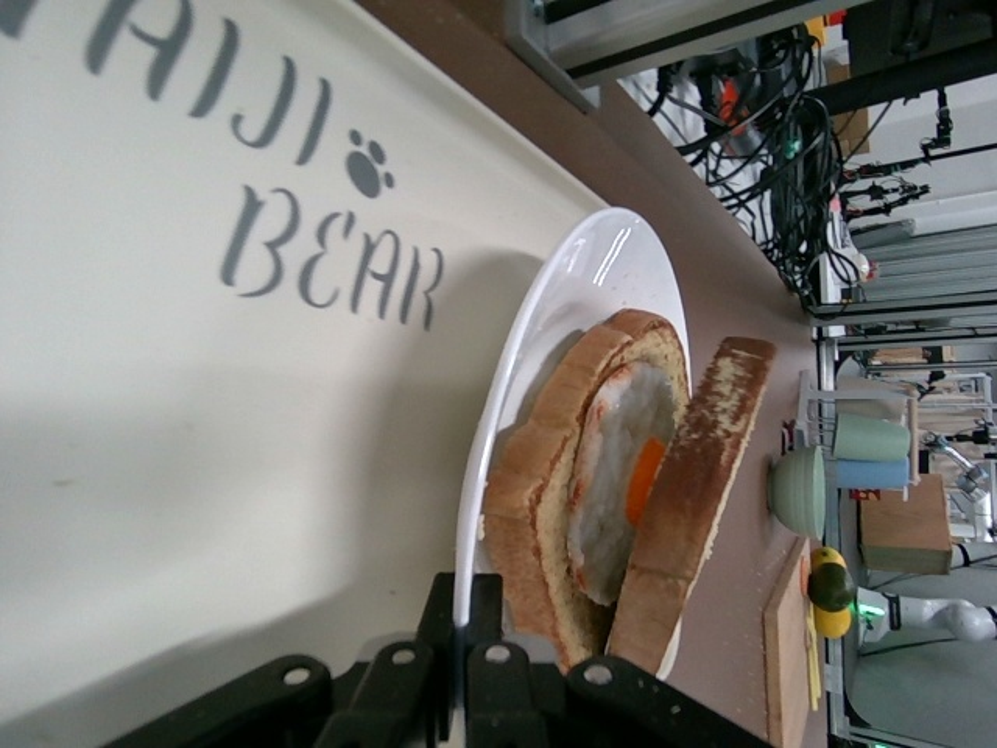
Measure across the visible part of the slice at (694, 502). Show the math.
Physical size ≈ 1.9 cm
Endpoints: (654, 489), (722, 512)
Size in pixels = √((722 − 654)² + (512 − 489)²) = 72 px
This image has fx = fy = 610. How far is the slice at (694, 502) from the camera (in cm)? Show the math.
Depth = focal length × physical size ÷ size in pixels = 610 × 1.9 ÷ 72 = 16.1 cm
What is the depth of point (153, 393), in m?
0.128
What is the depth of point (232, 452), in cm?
14.3
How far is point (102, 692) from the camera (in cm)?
11.6
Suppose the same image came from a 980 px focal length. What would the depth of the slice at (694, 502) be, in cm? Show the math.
Depth = focal length × physical size ÷ size in pixels = 980 × 1.9 ÷ 72 = 25.9 cm
